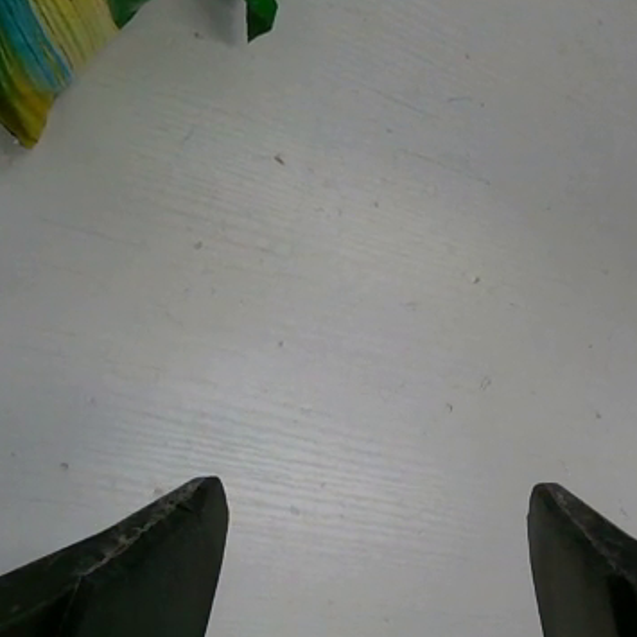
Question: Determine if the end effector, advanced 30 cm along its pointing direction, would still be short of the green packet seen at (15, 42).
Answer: No.

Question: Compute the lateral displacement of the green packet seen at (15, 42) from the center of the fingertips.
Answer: 10.1 cm to the left.

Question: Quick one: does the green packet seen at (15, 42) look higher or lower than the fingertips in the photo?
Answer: Higher.

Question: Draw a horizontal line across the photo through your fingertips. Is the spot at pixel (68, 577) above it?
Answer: No.

